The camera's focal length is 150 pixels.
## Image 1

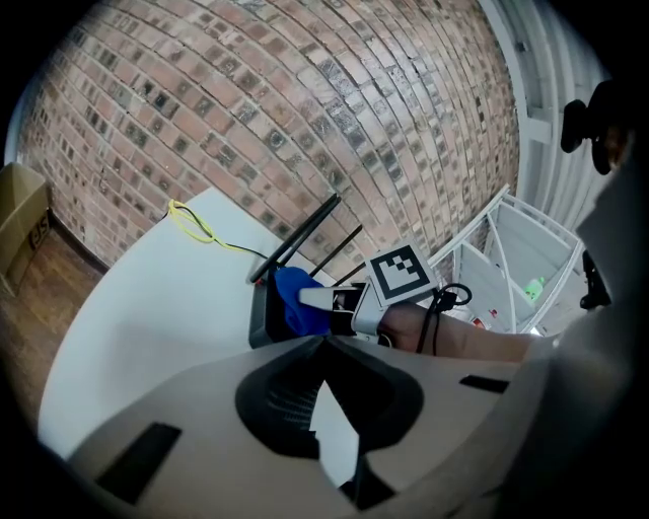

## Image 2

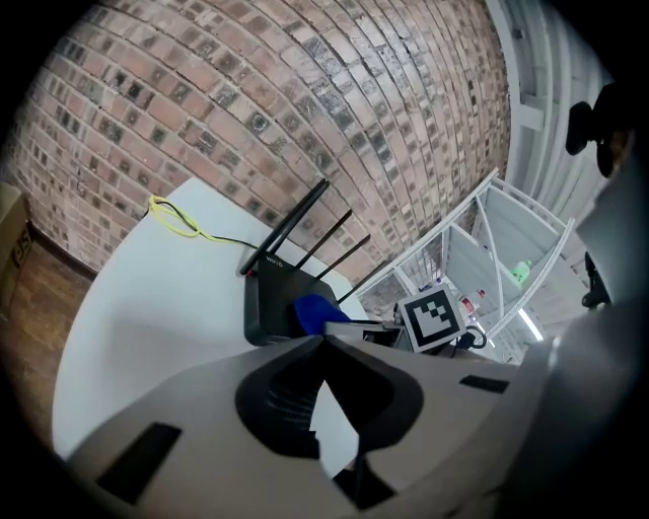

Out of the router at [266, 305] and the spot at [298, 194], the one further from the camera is the spot at [298, 194].
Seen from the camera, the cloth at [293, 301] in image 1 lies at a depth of 9 inches.
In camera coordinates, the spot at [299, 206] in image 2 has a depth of 8 inches.
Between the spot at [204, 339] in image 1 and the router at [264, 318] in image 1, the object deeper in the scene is the router at [264, 318] in image 1.
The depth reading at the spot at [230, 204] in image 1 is 15 inches.
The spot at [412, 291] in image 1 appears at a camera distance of 6 inches.
